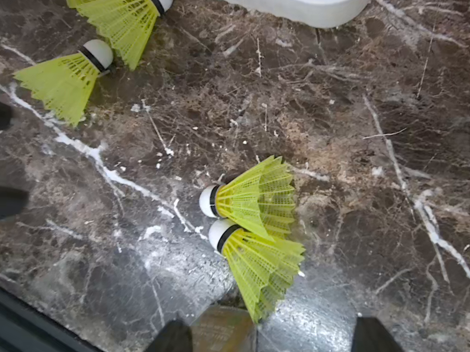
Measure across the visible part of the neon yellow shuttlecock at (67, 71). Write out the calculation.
Real size ~ 7.2 cm
Edges: (43, 103), (92, 39)
Size in the image = sqrt((92 - 43)**2 + (103 - 39)**2) = 81 px
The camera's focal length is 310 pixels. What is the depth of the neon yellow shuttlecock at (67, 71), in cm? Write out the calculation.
Distance = focal length * real size / size in the image = 310 * 7.2 / 81 = 27.6 cm
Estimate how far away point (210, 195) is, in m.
0.265
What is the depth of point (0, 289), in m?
0.333
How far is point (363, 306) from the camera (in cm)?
26.0
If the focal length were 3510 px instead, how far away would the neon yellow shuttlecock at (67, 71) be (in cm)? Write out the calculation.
Distance = focal length * real size / size in the image = 3510 * 7.2 / 81 = 312.0 cm
